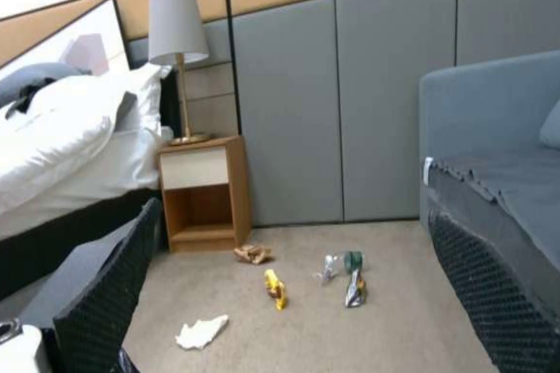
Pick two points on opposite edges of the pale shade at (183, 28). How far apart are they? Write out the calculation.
True span ≈ 25.6 cm
Opposite edges: (149, 28), (202, 28)
Apparent span = 202 - 149 = 53 px
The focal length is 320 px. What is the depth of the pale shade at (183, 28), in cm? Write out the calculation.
Distance from the camera = focal length × true span / apparent span = 320 × 25.6 / 53 = 154.6 cm
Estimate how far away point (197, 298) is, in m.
1.22
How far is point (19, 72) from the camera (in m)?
1.47
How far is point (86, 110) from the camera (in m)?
1.27
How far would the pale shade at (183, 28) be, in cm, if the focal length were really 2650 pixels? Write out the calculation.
Distance from the camera = focal length × true span / apparent span = 2650 × 25.6 / 53 = 1280.0 cm
